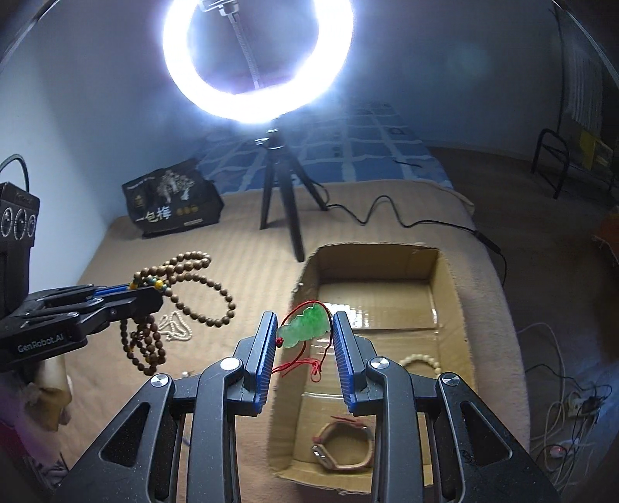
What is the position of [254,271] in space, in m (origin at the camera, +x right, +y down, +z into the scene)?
(-0.081, 0.023, 0.379)

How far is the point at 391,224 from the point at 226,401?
394 mm

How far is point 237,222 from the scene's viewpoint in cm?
48.3

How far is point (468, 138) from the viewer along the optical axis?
124.4 centimetres

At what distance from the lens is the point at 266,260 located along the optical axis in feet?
1.29

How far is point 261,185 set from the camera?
603mm

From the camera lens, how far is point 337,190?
0.50 meters

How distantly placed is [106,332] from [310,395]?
16.01 inches

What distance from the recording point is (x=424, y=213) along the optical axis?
406 millimetres

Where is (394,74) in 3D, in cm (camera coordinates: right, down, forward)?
(55.8, -114.1, 108.6)

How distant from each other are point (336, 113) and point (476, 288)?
103.0 centimetres

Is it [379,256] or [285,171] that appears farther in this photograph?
[285,171]

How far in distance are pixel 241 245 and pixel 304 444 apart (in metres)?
0.34

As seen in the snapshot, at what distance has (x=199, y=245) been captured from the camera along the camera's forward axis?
0.45 m

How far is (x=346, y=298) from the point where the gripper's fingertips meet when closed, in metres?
0.18

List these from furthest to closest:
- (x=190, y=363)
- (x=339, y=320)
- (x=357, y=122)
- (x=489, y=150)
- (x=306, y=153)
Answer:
(x=489, y=150)
(x=357, y=122)
(x=306, y=153)
(x=190, y=363)
(x=339, y=320)

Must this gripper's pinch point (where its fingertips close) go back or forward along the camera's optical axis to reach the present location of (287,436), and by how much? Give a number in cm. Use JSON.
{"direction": "forward", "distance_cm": 5.3}

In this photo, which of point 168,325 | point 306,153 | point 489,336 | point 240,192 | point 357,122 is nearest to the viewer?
point 489,336

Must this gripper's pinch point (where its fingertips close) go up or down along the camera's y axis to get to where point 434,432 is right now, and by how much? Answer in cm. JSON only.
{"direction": "down", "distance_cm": 2.3}

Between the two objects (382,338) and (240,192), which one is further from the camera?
(240,192)

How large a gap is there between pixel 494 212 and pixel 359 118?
0.78 metres

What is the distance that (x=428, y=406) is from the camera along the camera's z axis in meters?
0.06

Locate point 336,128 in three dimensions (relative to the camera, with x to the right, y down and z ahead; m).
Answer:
(0.129, -0.516, 0.854)

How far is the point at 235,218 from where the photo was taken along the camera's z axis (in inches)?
19.45

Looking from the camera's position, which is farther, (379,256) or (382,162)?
(382,162)

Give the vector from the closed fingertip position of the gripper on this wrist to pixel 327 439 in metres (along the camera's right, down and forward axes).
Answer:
(0.022, 0.149, 0.060)

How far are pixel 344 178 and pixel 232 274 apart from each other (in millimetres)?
349
